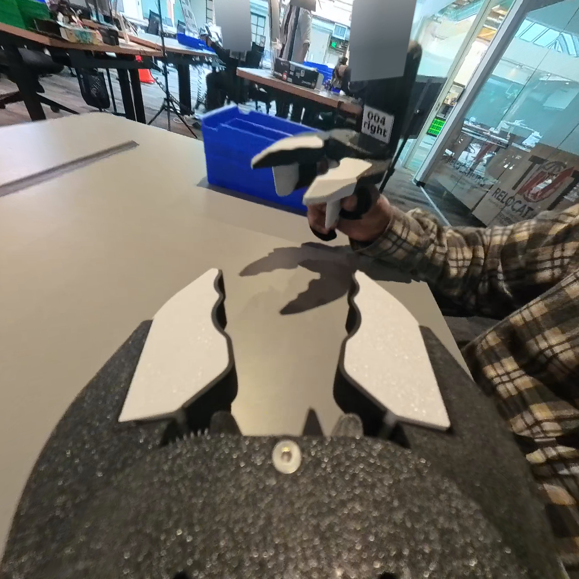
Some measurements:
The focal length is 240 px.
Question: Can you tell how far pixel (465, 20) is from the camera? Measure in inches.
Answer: 147.9 in.

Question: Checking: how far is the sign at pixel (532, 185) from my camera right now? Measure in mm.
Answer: 2196 mm.

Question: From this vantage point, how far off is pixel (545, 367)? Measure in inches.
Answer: 10.7 in.

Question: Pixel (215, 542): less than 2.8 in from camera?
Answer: Yes.

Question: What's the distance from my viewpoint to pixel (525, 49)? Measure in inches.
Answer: 100.0 in.

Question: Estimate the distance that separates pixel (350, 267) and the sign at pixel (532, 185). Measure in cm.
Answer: 293.6 cm.

